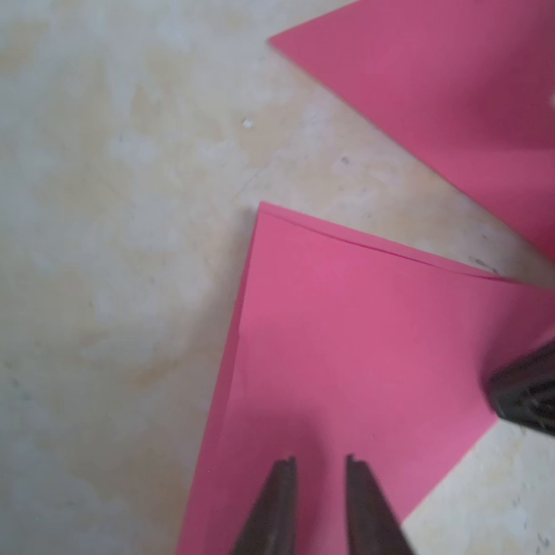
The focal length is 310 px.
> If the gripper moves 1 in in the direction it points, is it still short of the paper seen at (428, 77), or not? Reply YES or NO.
YES
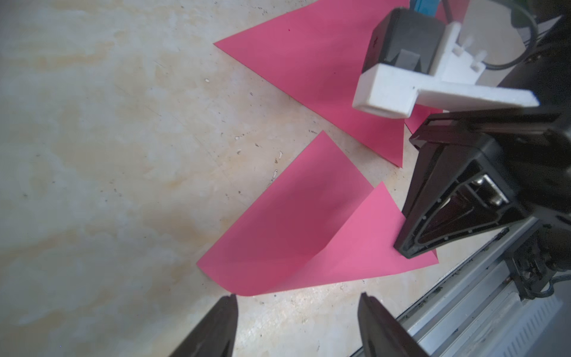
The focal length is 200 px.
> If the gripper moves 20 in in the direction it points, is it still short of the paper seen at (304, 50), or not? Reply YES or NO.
NO
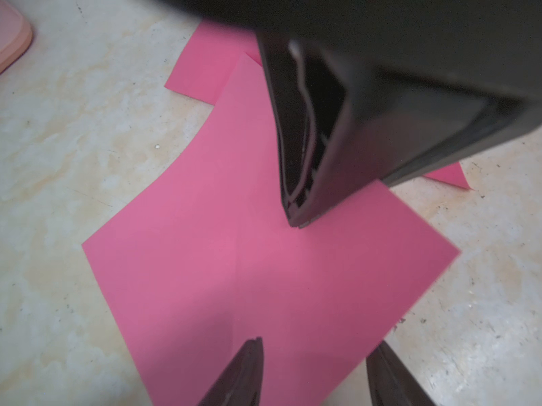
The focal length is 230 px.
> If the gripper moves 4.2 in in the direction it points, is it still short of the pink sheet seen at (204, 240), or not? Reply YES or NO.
NO
